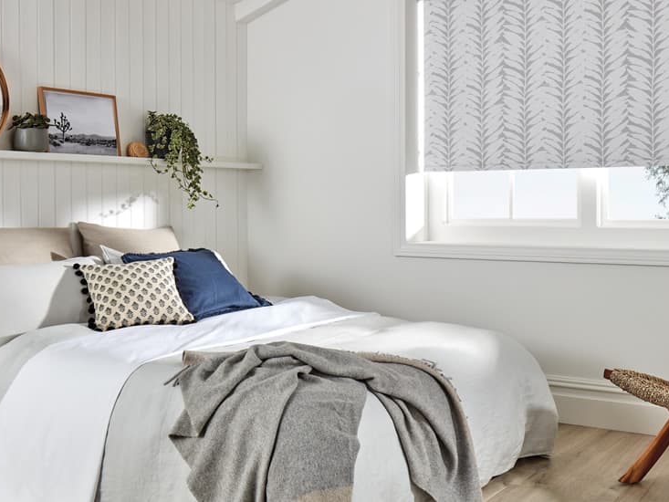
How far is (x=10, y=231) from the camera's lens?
3682 mm

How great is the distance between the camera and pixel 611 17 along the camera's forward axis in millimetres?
3613

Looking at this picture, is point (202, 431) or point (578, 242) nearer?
point (202, 431)

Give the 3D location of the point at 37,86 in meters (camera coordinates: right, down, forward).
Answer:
(-1.47, -0.82, 3.92)

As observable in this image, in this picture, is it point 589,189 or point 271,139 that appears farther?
point 271,139

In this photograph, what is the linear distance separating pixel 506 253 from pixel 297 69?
1.79 meters

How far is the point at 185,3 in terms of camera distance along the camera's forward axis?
4.64 metres

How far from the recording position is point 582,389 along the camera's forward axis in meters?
3.73

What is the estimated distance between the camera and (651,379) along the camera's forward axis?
2927mm

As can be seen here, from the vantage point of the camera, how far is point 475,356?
116 inches

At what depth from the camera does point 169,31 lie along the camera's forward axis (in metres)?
4.55

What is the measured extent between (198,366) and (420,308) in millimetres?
2024

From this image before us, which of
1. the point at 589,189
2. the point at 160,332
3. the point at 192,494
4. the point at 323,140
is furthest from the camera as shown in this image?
the point at 323,140

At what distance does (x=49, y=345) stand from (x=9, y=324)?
32 centimetres

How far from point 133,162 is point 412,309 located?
5.70 ft

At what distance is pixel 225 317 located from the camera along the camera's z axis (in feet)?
11.3

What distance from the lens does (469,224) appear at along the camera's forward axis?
14.0ft

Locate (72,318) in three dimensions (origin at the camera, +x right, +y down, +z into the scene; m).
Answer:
(-1.12, 0.29, 3.37)

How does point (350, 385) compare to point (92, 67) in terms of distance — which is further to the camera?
point (92, 67)

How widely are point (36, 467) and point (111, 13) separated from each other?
8.45 feet

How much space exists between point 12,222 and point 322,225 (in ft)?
5.65

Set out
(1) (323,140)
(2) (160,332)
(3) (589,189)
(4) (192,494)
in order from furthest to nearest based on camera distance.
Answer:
(1) (323,140)
(3) (589,189)
(2) (160,332)
(4) (192,494)

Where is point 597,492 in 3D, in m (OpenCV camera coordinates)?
(0.98, 0.90, 2.84)
